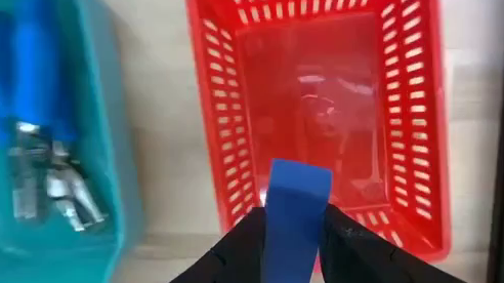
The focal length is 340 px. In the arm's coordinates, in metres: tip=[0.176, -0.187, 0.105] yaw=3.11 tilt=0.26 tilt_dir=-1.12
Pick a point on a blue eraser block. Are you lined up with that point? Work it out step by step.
Blue eraser block: pixel (301, 182)
Spot straight below the gripper: (298, 226)
Offset right in the picture ≈ 0.000 m
Offset up in the picture ≈ 0.016 m
Picture right, in the arm's axes = (cos(yaw), sin(yaw)) = (cos(3.11), sin(3.11)) = (-1.000, 0.032)
Picture up, in the arm's axes = (-sin(yaw), cos(yaw)) = (-0.032, -1.000)
Move = offset right × picture right + offset up × picture up = 0.000 × (-1.000, 0.032) + 0.016 × (-0.032, -1.000) = (-0.001, -0.016) m
New position = tip + move = (0.176, -0.187) + (-0.001, -0.016) = (0.175, -0.203) m
Distance to move = √((-0.001)² + (-0.016)²) = 0.016 m
Lined up (within 0.02 m)? 0.016 < 0.02, so yes
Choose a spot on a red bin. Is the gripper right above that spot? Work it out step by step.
Red bin: pixel (320, 53)
Spot straight below the gripper: (298, 226)
Offset right in the picture ≈ 0.009 m
Offset up in the picture ≈ 0.077 m
Picture right, in the arm's axes = (cos(yaw), sin(yaw)) = (cos(3.11), sin(3.11)) = (-1.000, 0.032)
Picture up, in the arm's axes = (-sin(yaw), cos(yaw)) = (-0.032, -1.000)
Move = offset right × picture right + offset up × picture up = 0.009 × (-1.000, 0.032) + 0.077 × (-0.032, -1.000) = (-0.011, -0.077) m
New position = tip + move = (0.176, -0.187) + (-0.011, -0.077) = (0.165, -0.264) m
Distance to move = √((-0.011)² + (-0.077)²) = 0.078 m
Lined up (within 0.02 m)? 0.078 ≥ 0.02, so no
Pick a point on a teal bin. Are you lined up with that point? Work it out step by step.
Teal bin: pixel (5, 257)
Spot straight below the gripper: (298, 226)
Offset right in the picture ≈ -0.214 m
Offset up in the picture ≈ -0.063 m
Picture right, in the arm's axes = (cos(yaw), sin(yaw)) = (cos(3.11), sin(3.11)) = (-1.000, 0.032)
Picture up, in the arm's axes = (-sin(yaw), cos(yaw)) = (-0.032, -1.000)
Move = offset right × picture right + offset up × picture up = -0.214 × (-1.000, 0.032) + (-0.063) × (-0.032, -1.000) = (0.216, 0.056) m
New position = tip + move = (0.176, -0.187) + (0.216, 0.056) = (0.392, -0.131) m
Distance to move = √(0.216² + 0.056²) = 0.223 m
Lined up (within 0.02 m)? 0.223 ≥ 0.02, so no
